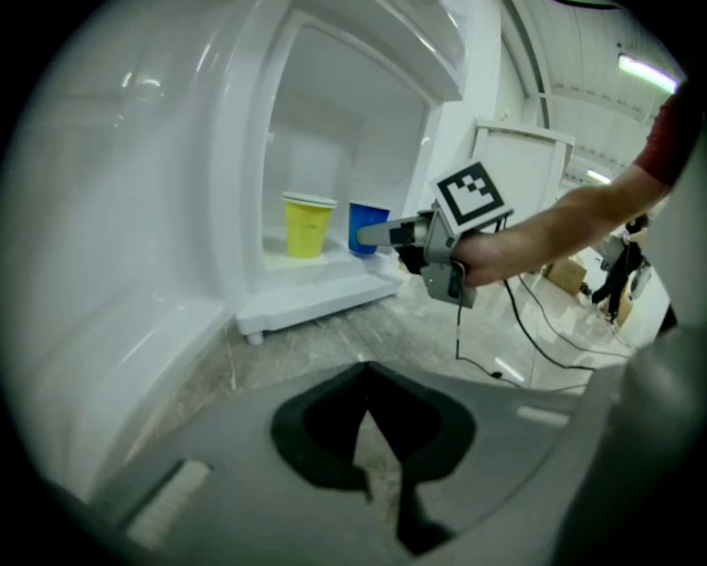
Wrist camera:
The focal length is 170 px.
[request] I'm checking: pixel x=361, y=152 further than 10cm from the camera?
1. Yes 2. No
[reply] 1.
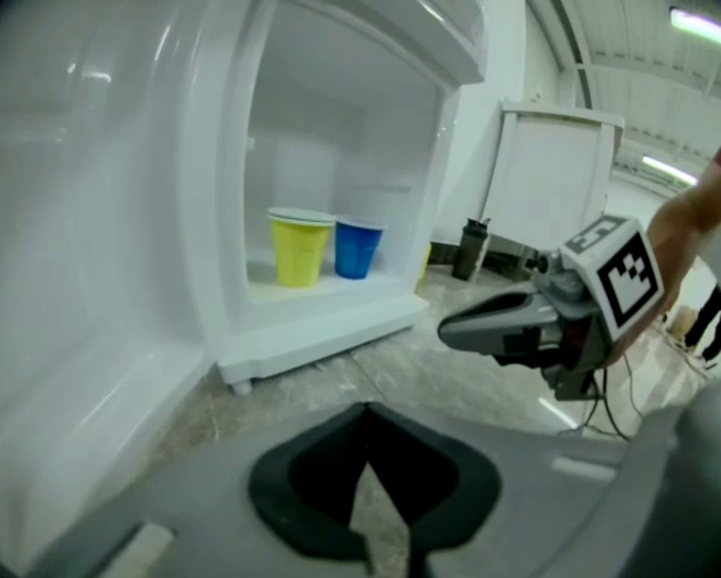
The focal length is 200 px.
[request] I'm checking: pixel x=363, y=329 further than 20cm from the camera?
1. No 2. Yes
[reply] 2.
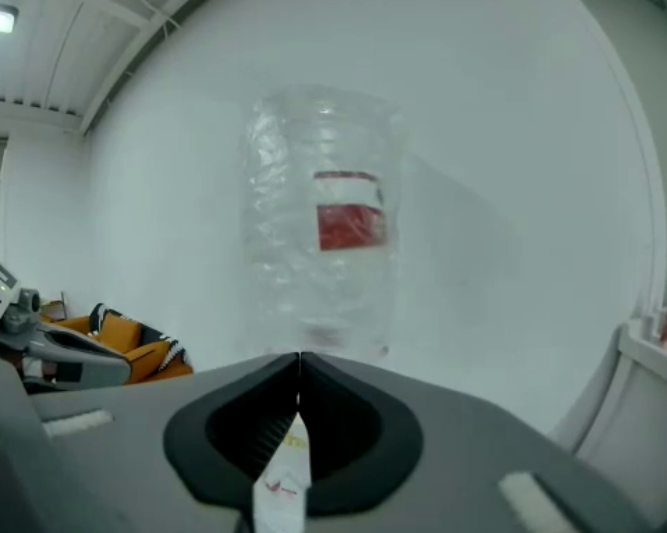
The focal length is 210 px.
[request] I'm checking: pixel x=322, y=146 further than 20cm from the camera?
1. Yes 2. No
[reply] 1.
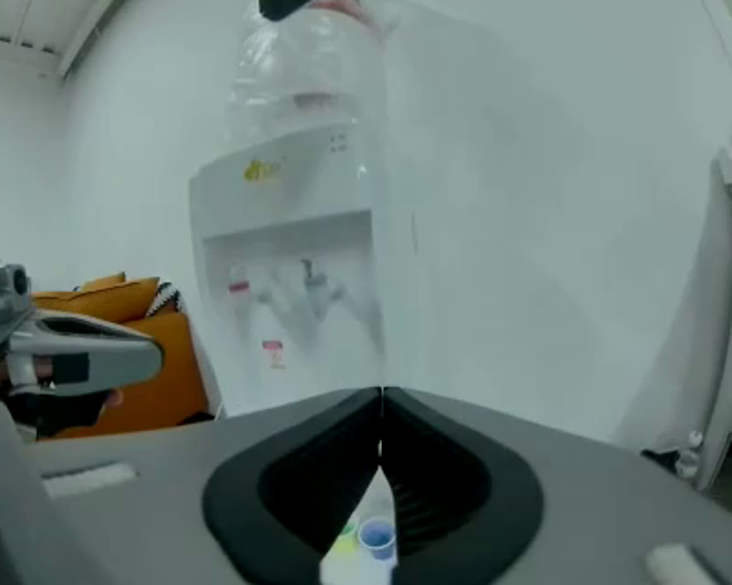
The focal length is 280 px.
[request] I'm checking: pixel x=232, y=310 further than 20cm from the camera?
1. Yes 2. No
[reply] 1.
